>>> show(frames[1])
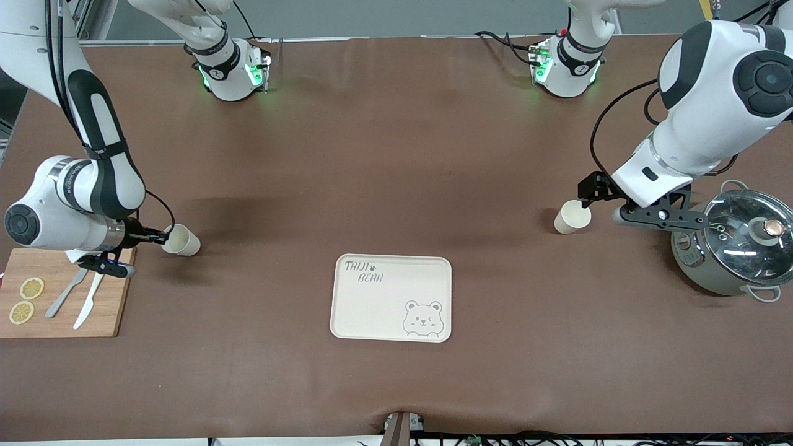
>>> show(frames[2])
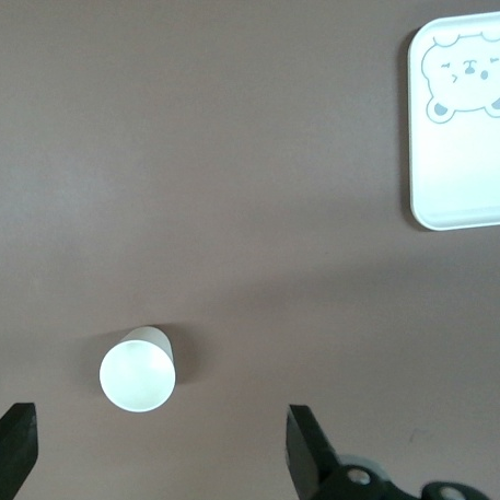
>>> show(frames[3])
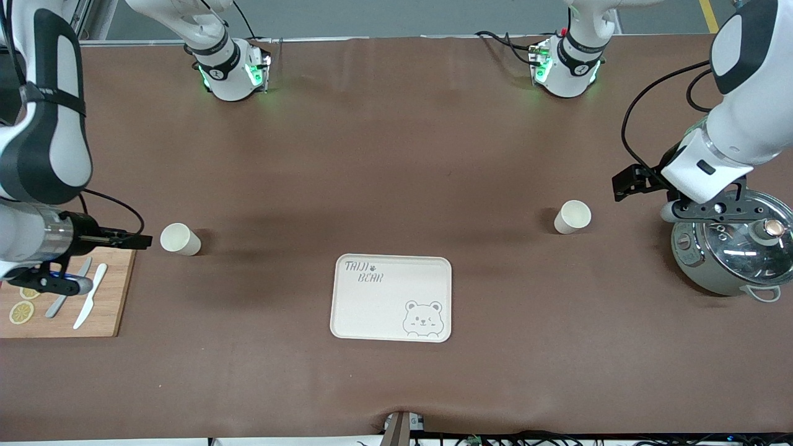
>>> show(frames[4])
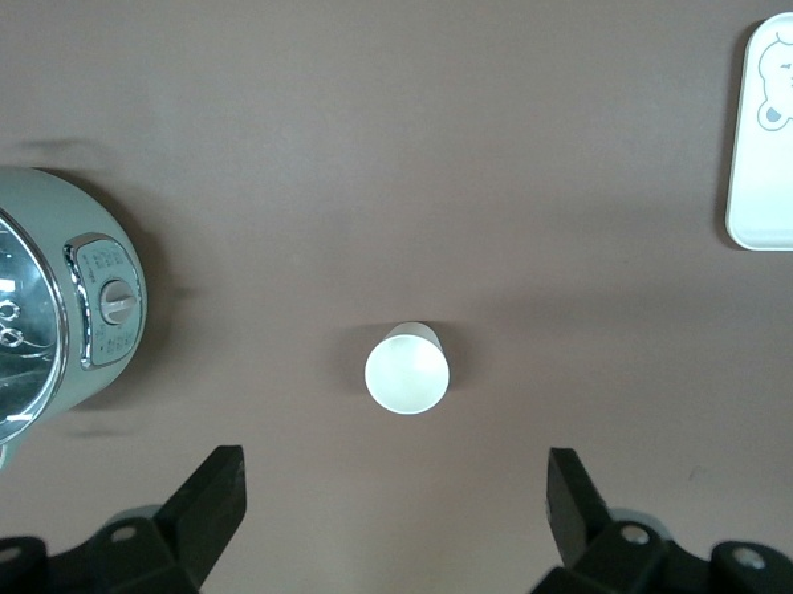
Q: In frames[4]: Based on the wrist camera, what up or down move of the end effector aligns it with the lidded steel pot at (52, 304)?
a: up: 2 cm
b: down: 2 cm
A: a: up: 2 cm
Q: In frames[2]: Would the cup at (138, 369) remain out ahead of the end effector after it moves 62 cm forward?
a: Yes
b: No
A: b: No
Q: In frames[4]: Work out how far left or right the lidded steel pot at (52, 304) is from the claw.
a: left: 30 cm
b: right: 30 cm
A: a: left: 30 cm
